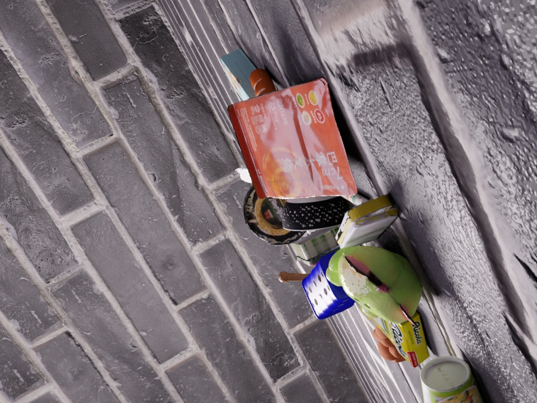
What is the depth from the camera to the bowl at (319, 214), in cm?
91.3
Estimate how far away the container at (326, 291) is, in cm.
90.5
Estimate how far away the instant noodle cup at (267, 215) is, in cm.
105.5
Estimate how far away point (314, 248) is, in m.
0.981
